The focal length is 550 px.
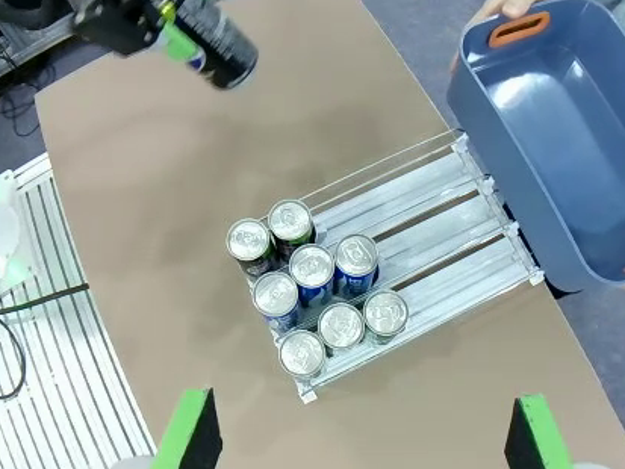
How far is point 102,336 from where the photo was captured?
87.6 cm

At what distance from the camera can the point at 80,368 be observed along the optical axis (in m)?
0.862

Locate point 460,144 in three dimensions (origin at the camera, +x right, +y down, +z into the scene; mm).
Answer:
(222, -137, 796)

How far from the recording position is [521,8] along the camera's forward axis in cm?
53.7

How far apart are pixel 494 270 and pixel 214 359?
0.411 meters

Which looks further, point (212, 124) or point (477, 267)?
point (212, 124)

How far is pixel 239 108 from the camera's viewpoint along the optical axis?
0.845 meters

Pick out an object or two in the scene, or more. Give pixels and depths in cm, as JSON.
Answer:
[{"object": "dispenser", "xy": [454, 218], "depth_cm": 76.5}, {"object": "bin", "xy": [583, 167], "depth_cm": 58.4}]

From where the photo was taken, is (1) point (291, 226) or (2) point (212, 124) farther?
(2) point (212, 124)

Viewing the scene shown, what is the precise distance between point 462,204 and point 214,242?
0.364 metres

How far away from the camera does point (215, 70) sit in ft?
1.426

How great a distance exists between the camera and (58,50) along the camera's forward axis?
1978 millimetres

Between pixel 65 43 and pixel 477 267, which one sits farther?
pixel 65 43

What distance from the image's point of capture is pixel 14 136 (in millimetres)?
1871

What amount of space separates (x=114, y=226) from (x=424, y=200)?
46.6 cm

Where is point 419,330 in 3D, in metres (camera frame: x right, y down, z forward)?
(0.145, 0.130, 0.721)

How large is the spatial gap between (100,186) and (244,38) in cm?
48.2

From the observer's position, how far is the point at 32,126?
1.876m
